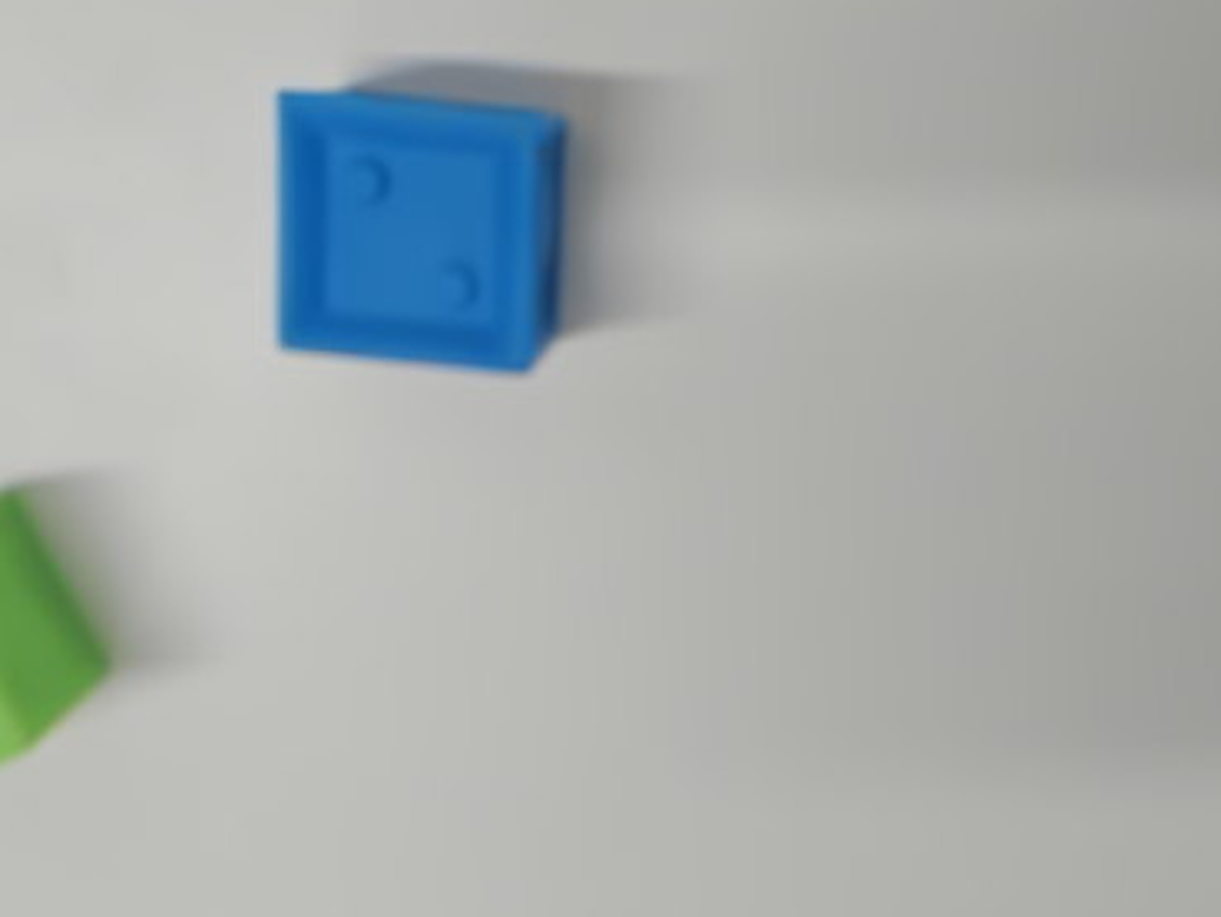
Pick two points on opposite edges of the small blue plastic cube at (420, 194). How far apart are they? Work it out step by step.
True size ≈ 5.4 cm
Opposite edges: (413, 359), (424, 101)
Size in the image = √((424 − 413)² + (359 − 101)²) = 258 px
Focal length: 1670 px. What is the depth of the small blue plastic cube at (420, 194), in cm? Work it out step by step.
Distance from the camera = focal length × true size ÷ size in the image = 1670 × 5.4 ÷ 258 = 35.0 cm
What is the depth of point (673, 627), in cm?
43.1
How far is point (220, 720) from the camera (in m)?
0.435
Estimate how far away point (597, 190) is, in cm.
40.3
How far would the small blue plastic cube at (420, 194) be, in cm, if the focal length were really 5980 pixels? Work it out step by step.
Distance from the camera = focal length × true size ÷ size in the image = 5980 × 5.4 ÷ 258 = 125.2 cm
